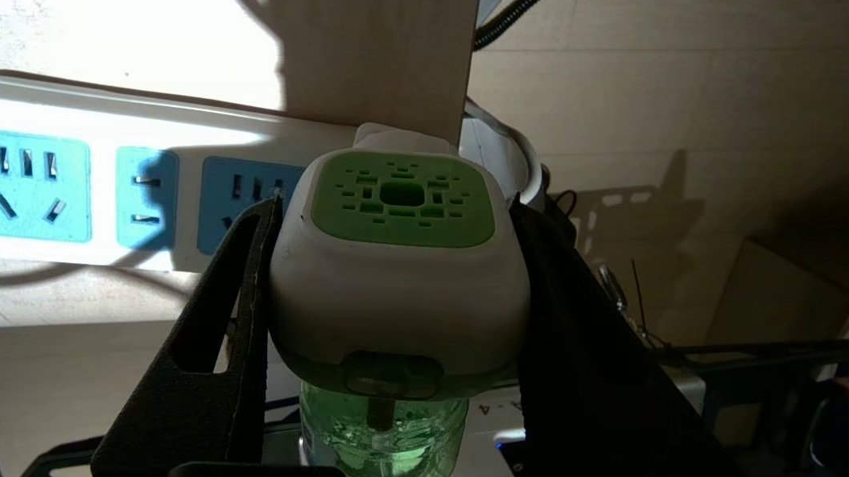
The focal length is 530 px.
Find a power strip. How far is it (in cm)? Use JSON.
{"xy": [68, 174], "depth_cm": 16.9}
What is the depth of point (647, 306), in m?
1.264
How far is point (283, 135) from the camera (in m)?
0.174
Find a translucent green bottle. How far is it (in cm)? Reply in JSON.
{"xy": [387, 439], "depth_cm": 10.3}
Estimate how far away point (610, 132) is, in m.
1.054
